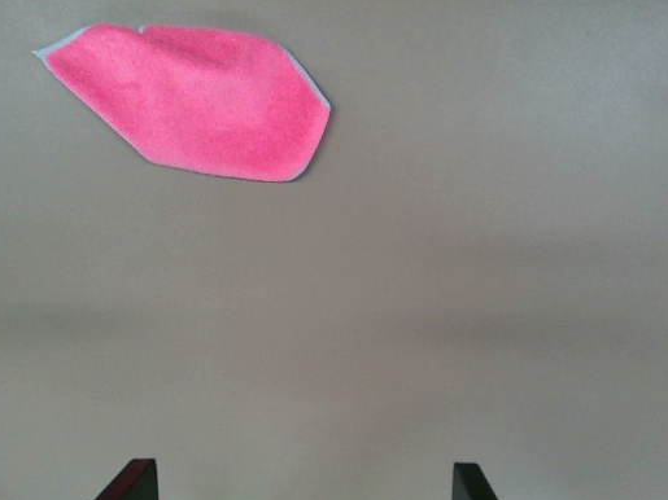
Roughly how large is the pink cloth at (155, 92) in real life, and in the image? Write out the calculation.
True span ≈ 28.1 cm
Opposite edges: (56, 77), (327, 118)
Span in the image = √((327 − 56)² + (118 − 77)²) = 274 px
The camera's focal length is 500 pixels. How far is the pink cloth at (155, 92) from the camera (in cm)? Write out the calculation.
Depth = focal length × true span ÷ span in the image = 500 × 28.1 ÷ 274 = 51.3 cm
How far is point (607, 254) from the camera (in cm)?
59.9
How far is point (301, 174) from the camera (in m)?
0.56
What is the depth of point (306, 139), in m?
0.54
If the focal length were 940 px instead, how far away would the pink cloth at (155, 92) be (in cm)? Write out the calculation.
Depth = focal length × true span ÷ span in the image = 940 × 28.1 ÷ 274 = 96.4 cm
